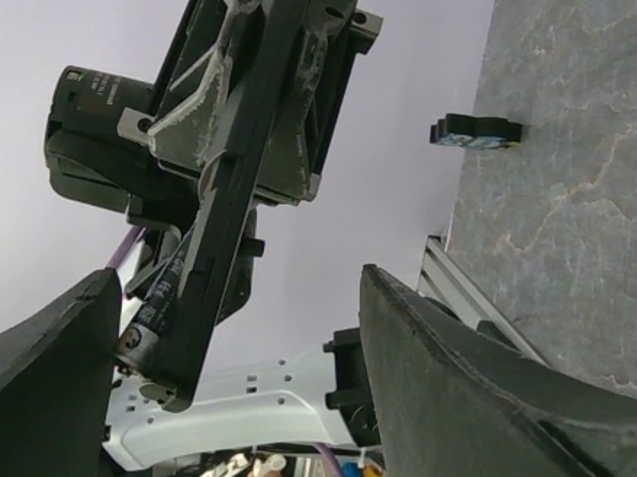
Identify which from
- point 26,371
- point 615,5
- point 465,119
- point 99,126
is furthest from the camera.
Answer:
point 465,119

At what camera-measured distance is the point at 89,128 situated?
291mm

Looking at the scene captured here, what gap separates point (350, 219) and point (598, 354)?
38.2cm

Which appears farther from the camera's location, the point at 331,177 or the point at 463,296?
the point at 331,177

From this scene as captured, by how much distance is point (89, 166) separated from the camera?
11.96 inches

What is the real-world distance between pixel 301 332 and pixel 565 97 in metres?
0.44

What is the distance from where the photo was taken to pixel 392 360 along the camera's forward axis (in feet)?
0.38

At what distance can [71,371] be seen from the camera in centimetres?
10.0

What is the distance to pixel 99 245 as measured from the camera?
2.465 feet

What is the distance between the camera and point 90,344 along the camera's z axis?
0.11 meters

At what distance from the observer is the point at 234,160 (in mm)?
147

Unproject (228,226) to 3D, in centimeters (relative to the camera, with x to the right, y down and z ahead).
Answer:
(-2.0, -0.3, 13.8)

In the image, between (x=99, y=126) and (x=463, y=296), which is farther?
(x=463, y=296)

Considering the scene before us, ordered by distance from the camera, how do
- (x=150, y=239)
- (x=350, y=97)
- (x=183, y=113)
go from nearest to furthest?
(x=183, y=113), (x=150, y=239), (x=350, y=97)

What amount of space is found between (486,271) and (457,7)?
0.988 feet

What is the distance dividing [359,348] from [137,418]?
181 millimetres

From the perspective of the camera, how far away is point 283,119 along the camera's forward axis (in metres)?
0.17

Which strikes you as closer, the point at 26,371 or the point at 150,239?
the point at 26,371

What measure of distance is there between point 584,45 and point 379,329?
435mm

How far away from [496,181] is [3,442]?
587 mm

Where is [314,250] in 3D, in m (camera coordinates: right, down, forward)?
(-0.008, 0.014, 0.779)

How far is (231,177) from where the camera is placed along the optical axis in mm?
145

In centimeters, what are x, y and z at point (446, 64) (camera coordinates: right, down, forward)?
(14.3, -19.9, 72.5)
